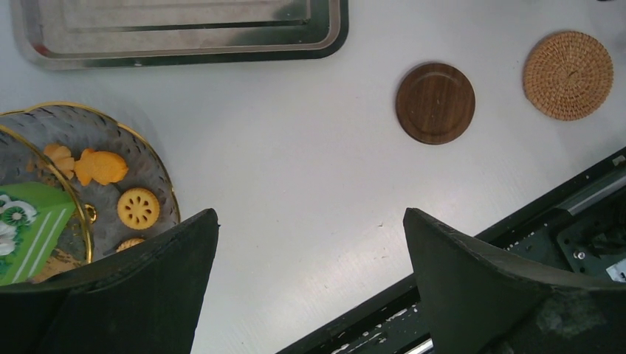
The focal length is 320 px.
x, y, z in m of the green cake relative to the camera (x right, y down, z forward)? (-0.183, 0.019, 0.207)
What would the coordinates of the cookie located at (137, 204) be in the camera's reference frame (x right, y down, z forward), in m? (-0.193, 0.029, 0.344)
